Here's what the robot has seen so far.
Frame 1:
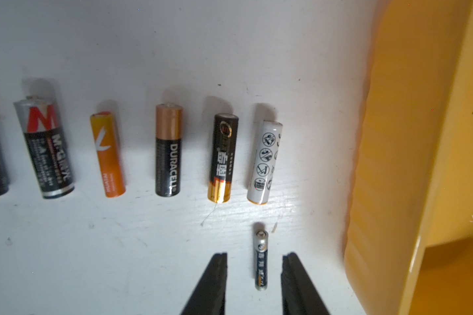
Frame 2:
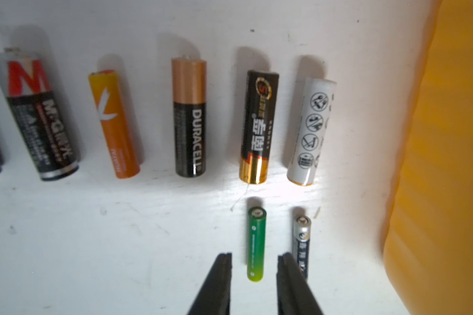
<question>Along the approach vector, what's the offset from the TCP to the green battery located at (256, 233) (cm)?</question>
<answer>2.3 centimeters</answer>
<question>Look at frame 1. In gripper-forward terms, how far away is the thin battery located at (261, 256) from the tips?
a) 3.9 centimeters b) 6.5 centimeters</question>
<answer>a</answer>
